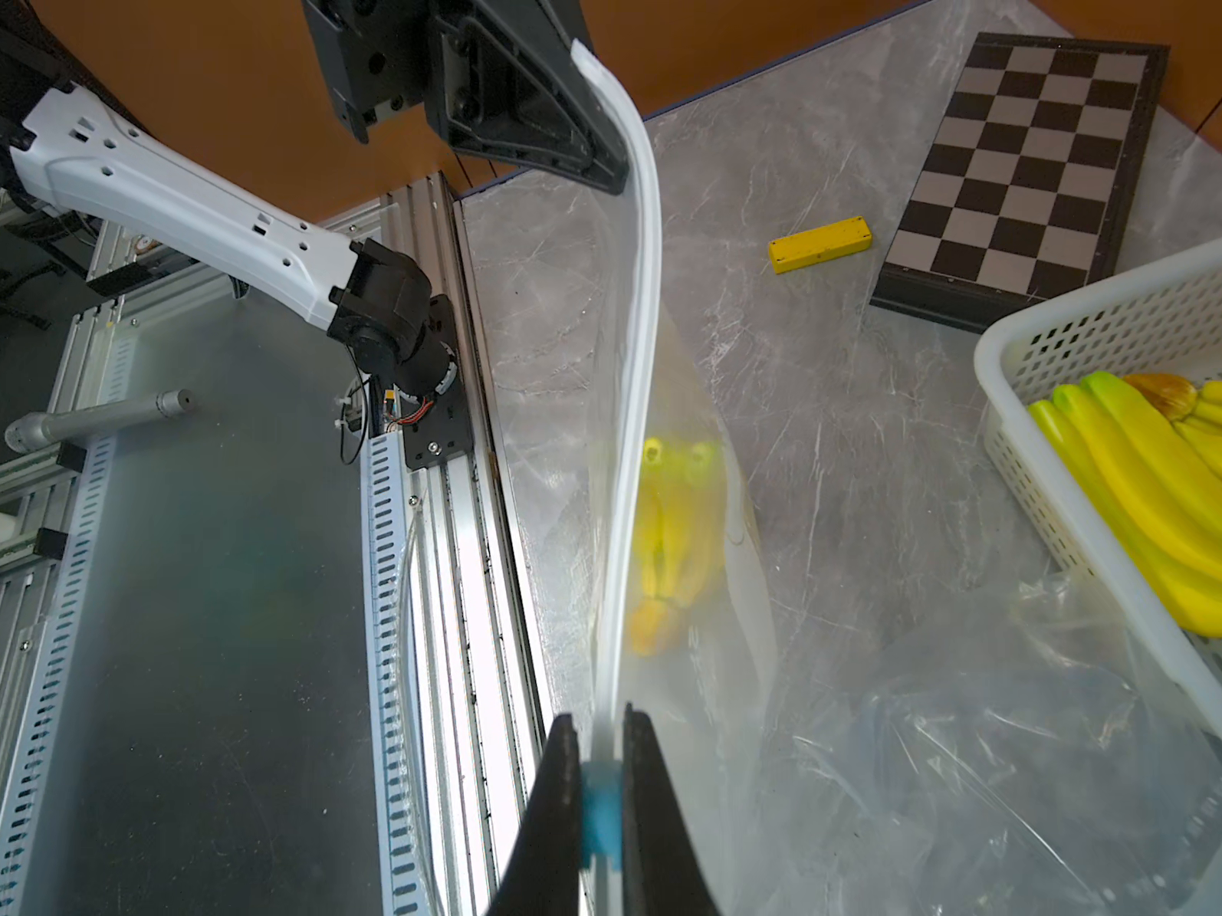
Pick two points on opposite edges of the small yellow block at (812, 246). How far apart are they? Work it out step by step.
Real span ≈ 9.6 cm
Opposite edges: (770, 258), (869, 231)
Span in pixels = sqrt((869 - 770)^2 + (258 - 231)^2) = 103 px
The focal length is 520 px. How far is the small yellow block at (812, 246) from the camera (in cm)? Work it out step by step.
Depth = focal length * real span / span in pixels = 520 * 9.6 / 103 = 48.5 cm
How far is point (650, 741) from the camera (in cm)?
8.4
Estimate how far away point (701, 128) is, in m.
0.63
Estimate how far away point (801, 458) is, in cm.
44.2
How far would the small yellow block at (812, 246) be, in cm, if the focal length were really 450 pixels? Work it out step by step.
Depth = focal length * real span / span in pixels = 450 * 9.6 / 103 = 41.9 cm
